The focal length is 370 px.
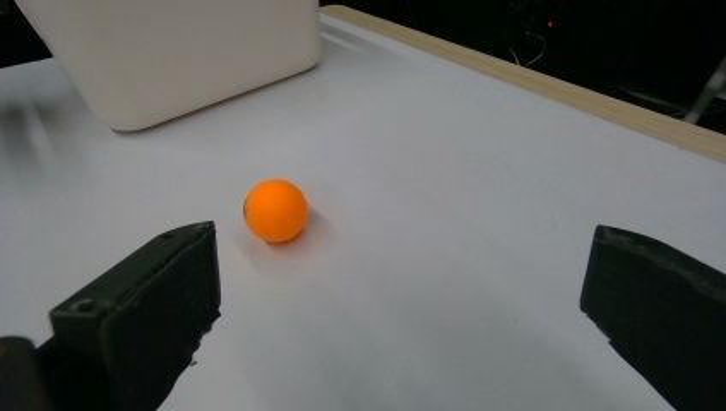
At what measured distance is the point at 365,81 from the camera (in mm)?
403

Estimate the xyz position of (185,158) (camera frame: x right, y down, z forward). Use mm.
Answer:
(-149, -41, 314)

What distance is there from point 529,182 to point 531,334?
0.124 meters

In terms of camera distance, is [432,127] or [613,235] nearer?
[613,235]

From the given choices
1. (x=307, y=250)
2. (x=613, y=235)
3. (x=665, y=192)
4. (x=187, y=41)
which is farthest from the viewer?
(x=187, y=41)

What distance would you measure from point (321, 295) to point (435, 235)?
3.27 inches

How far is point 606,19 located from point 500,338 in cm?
138.1

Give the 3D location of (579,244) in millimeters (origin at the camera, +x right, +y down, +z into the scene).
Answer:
(137, 23, 232)

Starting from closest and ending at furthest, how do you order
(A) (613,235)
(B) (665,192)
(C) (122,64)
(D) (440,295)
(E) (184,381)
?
(A) (613,235) → (E) (184,381) → (D) (440,295) → (B) (665,192) → (C) (122,64)

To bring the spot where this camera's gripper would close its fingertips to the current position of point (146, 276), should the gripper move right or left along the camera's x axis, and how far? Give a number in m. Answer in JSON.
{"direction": "left", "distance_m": 0.041}

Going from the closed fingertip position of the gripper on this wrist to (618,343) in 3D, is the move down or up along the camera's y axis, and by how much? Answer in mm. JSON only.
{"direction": "down", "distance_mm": 21}

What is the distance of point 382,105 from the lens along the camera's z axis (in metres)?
0.364

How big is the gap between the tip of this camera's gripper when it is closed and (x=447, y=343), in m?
0.105

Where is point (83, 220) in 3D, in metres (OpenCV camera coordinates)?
(-0.200, 0.010, 0.265)

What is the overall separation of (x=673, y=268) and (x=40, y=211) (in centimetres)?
36.0

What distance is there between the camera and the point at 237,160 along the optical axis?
0.308 meters

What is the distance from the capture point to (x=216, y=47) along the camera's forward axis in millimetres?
340

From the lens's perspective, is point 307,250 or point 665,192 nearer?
point 307,250

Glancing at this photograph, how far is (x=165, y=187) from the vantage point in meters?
0.287

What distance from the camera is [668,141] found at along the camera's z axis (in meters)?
0.306

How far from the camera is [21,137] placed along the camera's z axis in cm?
34.6

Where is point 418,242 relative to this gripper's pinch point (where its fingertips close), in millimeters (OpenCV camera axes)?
(28, 15, 126)

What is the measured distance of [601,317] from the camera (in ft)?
0.269

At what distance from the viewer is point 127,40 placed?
29.2 cm

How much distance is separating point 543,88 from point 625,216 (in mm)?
185

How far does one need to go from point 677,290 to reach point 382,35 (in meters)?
0.499

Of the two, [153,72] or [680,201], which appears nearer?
[680,201]
